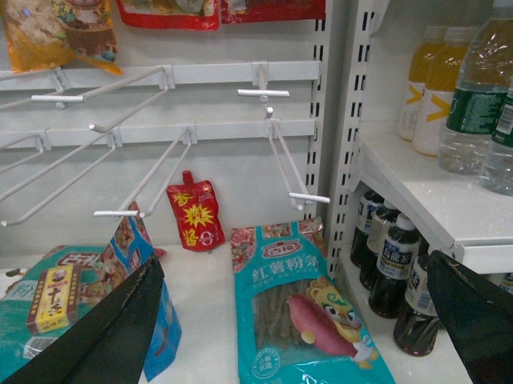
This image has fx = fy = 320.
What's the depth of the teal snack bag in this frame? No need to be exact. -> 20 inches.
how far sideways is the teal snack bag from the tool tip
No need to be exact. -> 2 inches right.
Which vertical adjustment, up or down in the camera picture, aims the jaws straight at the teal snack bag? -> Down.
